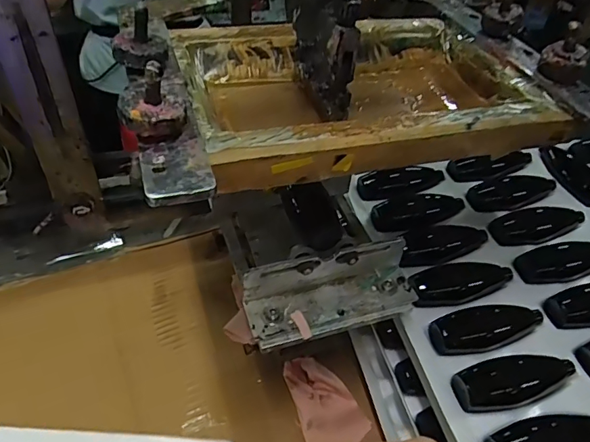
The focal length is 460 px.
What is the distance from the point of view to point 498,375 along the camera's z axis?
423 mm

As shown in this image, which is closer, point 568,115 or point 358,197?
point 568,115

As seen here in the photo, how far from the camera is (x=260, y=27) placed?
358 millimetres

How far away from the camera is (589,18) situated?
0.640 m

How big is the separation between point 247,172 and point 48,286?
408mm

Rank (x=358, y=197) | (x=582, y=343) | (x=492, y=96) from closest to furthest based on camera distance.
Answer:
(x=492, y=96) → (x=582, y=343) → (x=358, y=197)

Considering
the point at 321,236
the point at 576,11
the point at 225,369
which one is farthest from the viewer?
the point at 576,11

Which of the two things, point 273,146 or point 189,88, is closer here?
point 273,146

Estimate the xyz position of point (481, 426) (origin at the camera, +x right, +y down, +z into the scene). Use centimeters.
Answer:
(14.4, 15.9, 35.4)

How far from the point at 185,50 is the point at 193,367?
1.034 feet

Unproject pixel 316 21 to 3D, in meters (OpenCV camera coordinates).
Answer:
(0.013, -0.124, 0.287)

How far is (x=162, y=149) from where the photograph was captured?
22.9cm

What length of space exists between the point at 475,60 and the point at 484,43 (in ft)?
0.061

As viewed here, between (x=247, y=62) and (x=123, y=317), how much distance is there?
328mm

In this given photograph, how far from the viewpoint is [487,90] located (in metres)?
0.338

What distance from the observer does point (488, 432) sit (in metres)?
0.350

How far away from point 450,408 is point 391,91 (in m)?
0.251

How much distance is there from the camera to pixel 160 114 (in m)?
0.226

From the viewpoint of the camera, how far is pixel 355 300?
37.9 cm

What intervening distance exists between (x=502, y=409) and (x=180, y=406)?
0.959 ft

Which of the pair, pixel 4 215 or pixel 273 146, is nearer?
pixel 273 146

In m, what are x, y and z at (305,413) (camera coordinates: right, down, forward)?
(0.010, 0.184, 0.443)

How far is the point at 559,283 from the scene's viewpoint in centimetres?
45.3
